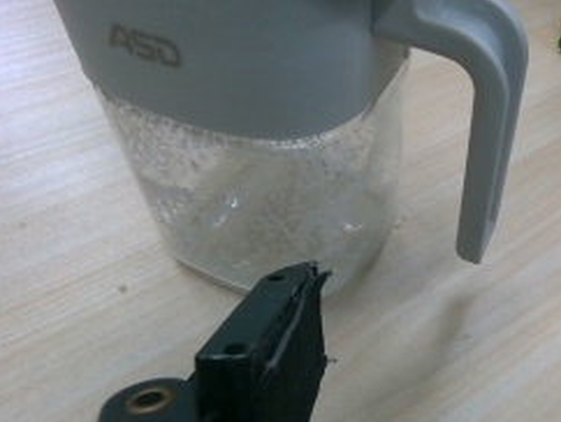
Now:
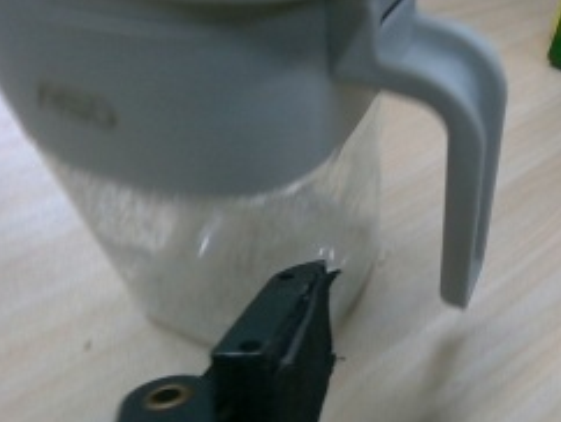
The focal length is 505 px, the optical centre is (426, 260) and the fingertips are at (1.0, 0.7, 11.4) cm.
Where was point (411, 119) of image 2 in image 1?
[430, 95]
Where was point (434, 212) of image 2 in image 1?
[449, 180]
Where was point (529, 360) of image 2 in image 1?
[536, 319]
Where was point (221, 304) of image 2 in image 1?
[253, 249]
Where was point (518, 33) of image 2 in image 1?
[531, 21]
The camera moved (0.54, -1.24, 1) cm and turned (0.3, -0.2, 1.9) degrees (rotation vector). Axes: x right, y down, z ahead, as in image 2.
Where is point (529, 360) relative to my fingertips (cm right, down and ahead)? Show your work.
In image 1: (536, 319)
Lens distortion: small
Corrected for the turn = (536, 319) rotated by (-0.3, 0.2, -1.9) degrees = (540, 318)
Parallax in y = 318 - 360 = -42 px
Pixels from centre = 318 - 260 = 58 px
Depth = (focal length * move down - pixels from centre * move ahead) / parallax = (505 * (-1.24) - 58 * 1) / (-42) = (-626.2 - 58) / (-42) = -684.2 / (-42) = 16.3 cm
Right of the camera = (x - centre x) * depth / focal length = (529 - 426) * 16.3 / 505 = 3.3 cm
Down from the camera = (y - centre y) * depth / focal length = (360 - 260) * 16.3 / 505 = 3.2 cm
From the fingertips = (right, down, depth) - fingertips = (3.3, 3.2, 16.3) - (1.0, 0.7, 11.4) = (2.3, 2.5, 4.9) cm
Between the fingers? no
